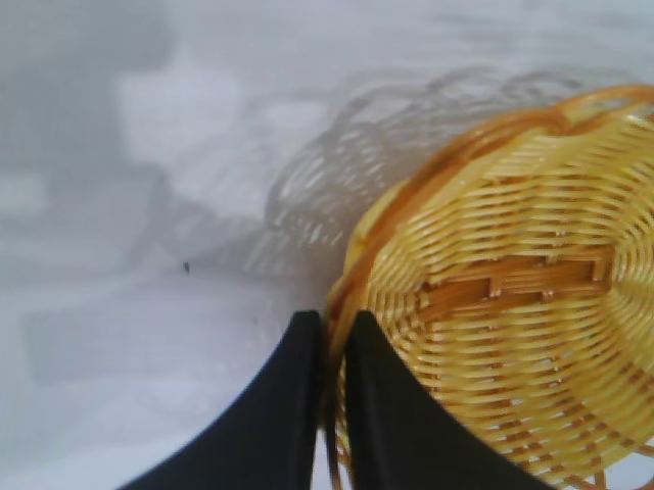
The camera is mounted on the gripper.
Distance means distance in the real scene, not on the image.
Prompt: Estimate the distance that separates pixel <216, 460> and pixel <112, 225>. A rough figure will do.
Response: Straight line: 9 cm.

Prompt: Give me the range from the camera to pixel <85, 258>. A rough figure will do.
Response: 14 cm, roughly.

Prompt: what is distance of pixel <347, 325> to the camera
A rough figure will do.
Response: I'd say 11 cm.

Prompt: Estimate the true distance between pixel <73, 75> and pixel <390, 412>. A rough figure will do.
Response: Around 11 cm, point to point.

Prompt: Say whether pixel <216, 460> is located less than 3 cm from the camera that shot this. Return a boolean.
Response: False

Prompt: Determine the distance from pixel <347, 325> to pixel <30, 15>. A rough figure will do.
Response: The distance is about 10 cm.

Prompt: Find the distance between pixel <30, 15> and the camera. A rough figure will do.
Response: 12 cm from the camera.

